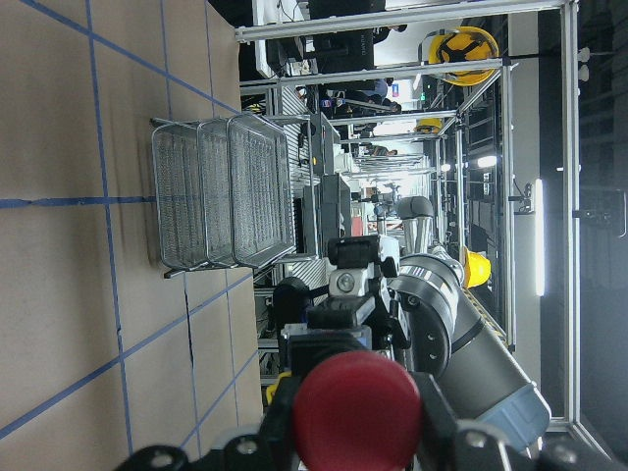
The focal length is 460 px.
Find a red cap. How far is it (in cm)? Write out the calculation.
Position in the image: (356, 414)
Edges: (293, 411), (421, 411)
Size in the image = 421 - 293 = 128 px
Real size ≈ 3.4 cm
Depth = focal length · real size / size in the image = 460 · 3.4 / 128 = 12.2 cm
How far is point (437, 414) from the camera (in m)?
0.118
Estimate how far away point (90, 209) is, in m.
0.627
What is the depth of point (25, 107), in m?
0.517
